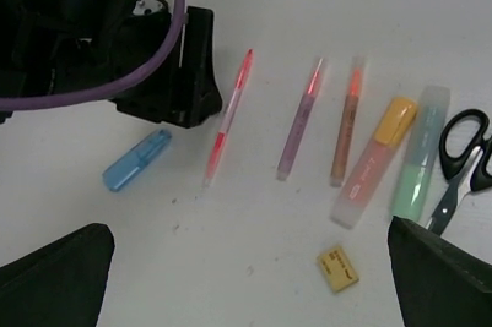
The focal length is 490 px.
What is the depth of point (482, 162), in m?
0.381
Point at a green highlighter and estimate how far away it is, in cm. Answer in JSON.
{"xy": [412, 186], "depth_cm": 38.9}
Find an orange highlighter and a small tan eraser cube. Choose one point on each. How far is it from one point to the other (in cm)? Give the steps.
Orange highlighter: pixel (366, 176), depth ≈ 40.7 cm
Small tan eraser cube: pixel (335, 266), depth ≈ 39.5 cm
Offset in the image plane ≈ 7.8 cm
Depth offset = 40.7 - 39.5 = 1.2 cm
Distance = sqrt(offset in the image plane^2 + depth offset^2) = sqrt(7.8^2 + 1.2^2) = 7.9 cm
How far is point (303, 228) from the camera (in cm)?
42.5
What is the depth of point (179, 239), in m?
0.467
